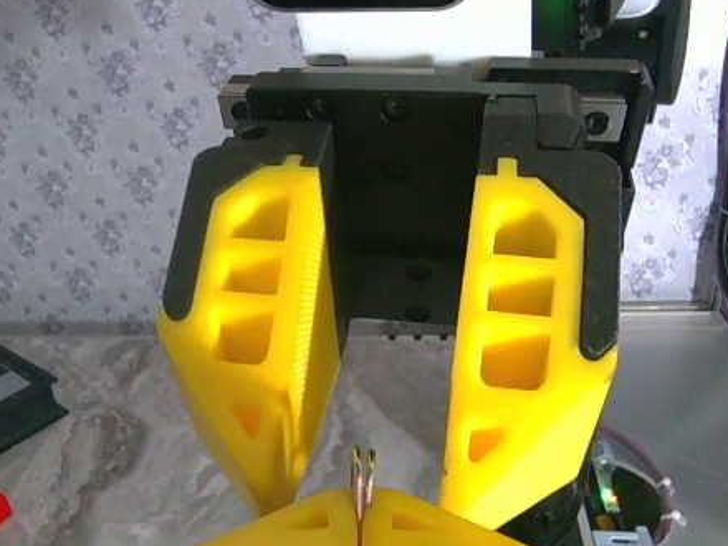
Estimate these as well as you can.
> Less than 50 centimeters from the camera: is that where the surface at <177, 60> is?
No.
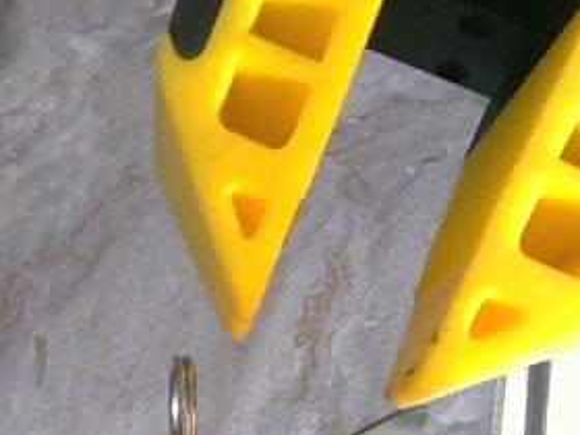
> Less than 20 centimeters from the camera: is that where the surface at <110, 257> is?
No.
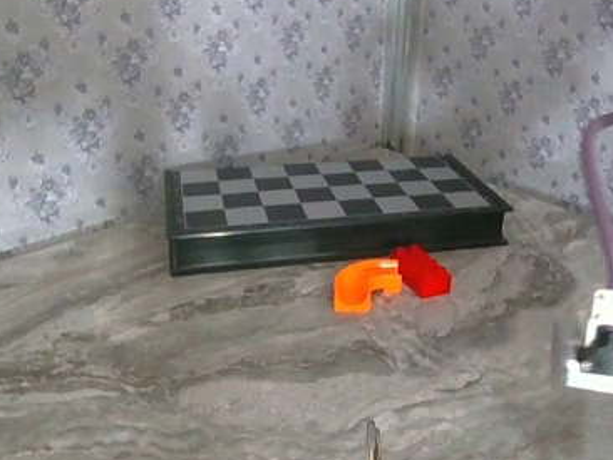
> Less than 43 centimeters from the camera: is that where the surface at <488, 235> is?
No.
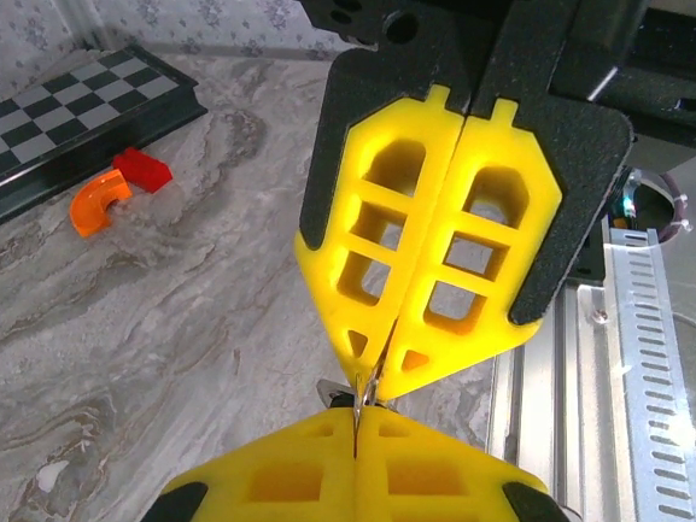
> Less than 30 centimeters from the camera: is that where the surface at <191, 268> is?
No.
